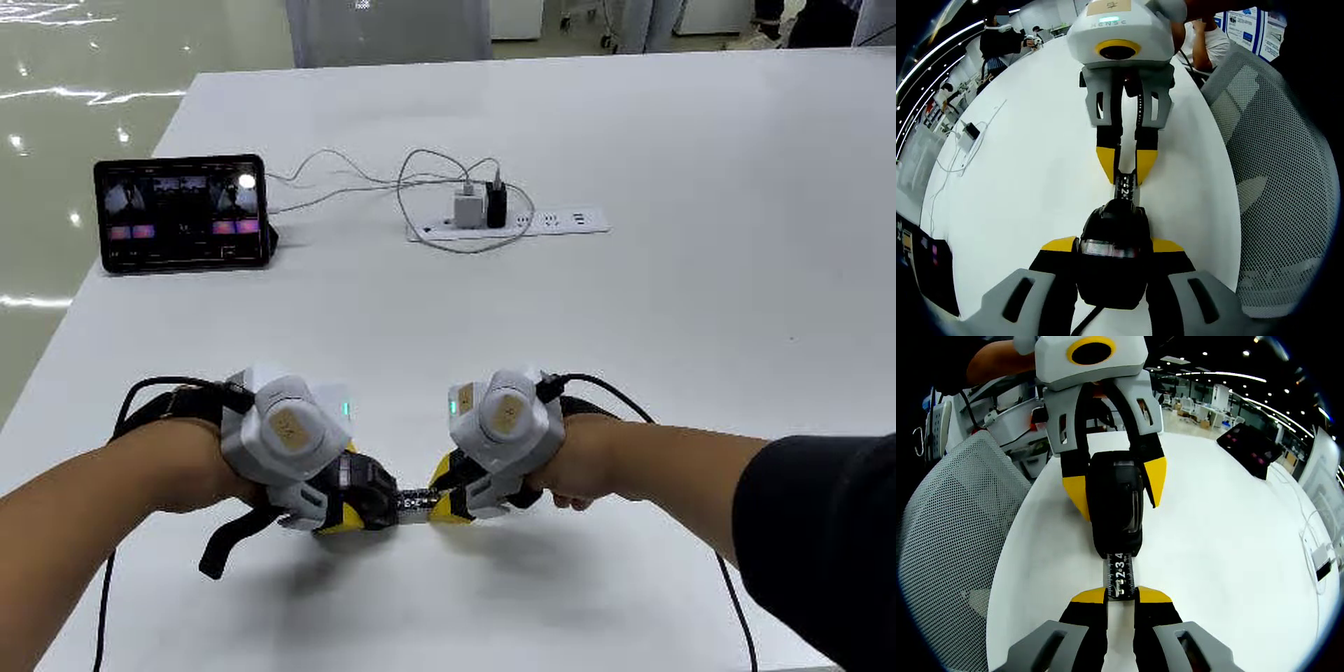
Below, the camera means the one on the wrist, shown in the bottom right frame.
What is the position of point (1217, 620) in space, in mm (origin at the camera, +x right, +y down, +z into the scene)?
(91, 102, 91)

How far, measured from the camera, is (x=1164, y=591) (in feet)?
0.389

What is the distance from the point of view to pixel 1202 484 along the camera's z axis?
0.214 m

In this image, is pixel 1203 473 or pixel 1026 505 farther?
pixel 1203 473

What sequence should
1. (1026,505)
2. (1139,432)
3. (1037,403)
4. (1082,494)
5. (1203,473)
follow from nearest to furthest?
(1139,432)
(1082,494)
(1026,505)
(1203,473)
(1037,403)

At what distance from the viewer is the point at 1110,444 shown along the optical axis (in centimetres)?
38.9

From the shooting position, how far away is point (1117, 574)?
122 mm

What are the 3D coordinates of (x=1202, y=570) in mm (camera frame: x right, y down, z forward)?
(82, 59, 127)

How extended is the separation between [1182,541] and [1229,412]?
4.910 metres

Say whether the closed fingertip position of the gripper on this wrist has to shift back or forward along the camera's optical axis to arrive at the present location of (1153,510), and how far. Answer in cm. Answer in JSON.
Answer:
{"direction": "forward", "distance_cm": 5.6}

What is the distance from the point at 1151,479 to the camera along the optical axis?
0.126 metres

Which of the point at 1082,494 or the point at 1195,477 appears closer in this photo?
the point at 1082,494

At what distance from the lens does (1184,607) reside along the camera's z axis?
0.348 ft

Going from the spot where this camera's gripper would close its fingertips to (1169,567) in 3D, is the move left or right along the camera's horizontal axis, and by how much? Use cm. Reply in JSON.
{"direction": "right", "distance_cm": 4.3}

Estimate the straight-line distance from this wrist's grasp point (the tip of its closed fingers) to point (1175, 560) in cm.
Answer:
5.3

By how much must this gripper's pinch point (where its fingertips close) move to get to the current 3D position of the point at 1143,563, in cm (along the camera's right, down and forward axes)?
(1.7, -1.3, 1.3)

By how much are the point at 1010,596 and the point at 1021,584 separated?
0.073 feet

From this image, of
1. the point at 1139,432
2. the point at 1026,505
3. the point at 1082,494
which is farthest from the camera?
the point at 1026,505

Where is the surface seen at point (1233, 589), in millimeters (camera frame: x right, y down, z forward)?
(118, 80, 108)

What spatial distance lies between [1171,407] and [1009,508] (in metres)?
5.031

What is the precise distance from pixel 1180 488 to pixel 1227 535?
0.096 meters

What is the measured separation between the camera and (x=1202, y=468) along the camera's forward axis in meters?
0.245

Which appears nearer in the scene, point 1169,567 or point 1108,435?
point 1169,567

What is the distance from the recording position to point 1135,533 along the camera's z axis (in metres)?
0.129

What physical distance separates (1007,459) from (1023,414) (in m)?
1.009

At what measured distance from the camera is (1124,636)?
9.3 cm

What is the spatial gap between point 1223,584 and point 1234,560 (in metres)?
0.035
